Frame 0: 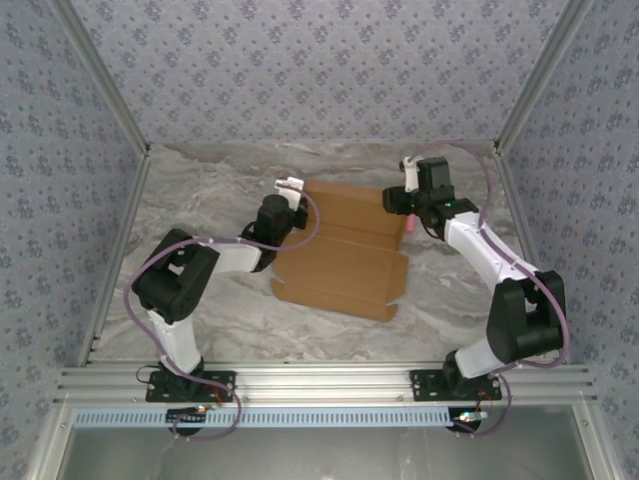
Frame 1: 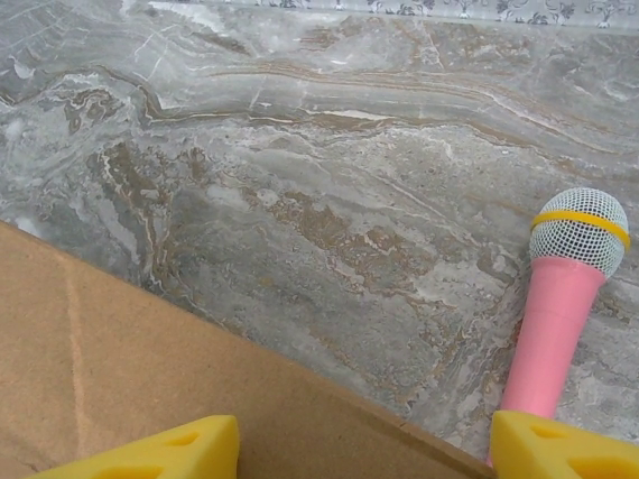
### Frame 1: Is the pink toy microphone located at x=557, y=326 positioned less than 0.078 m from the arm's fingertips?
no

